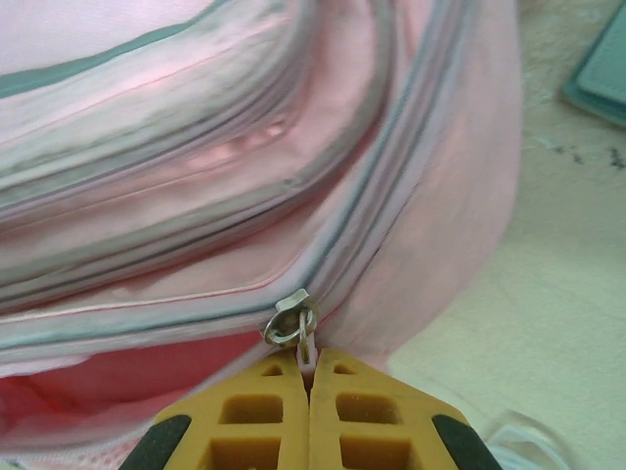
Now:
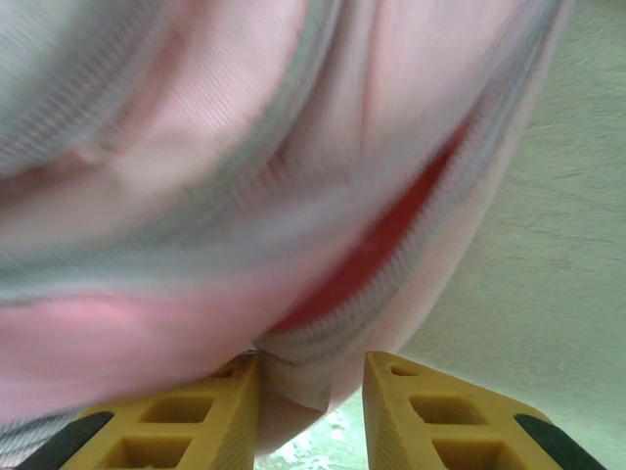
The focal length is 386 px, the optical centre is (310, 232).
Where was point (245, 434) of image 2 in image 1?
on the gripper
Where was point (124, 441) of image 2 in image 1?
on the gripper
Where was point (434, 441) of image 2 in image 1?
on the gripper
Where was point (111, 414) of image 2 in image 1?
on the gripper
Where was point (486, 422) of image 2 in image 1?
on the gripper
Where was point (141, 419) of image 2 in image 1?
on the gripper
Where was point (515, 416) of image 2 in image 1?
on the gripper
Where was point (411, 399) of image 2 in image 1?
on the gripper
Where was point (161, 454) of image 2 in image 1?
on the gripper
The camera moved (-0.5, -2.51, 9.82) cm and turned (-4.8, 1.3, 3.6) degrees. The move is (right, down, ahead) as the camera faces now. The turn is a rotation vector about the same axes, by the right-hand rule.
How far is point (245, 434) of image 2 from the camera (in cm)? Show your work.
Match in image 1: it moves with the camera, so can't triangulate
Depth ≈ 7.6 cm
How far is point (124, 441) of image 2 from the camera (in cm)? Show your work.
Match in image 1: it moves with the camera, so can't triangulate
Depth ≈ 5.9 cm
